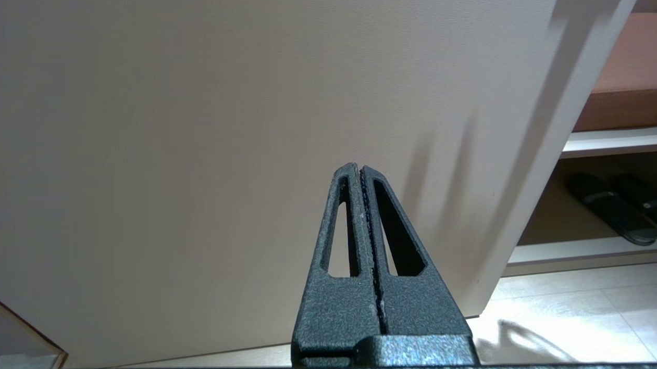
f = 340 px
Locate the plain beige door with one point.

(202, 127)

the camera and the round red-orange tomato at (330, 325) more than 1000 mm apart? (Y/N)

not found

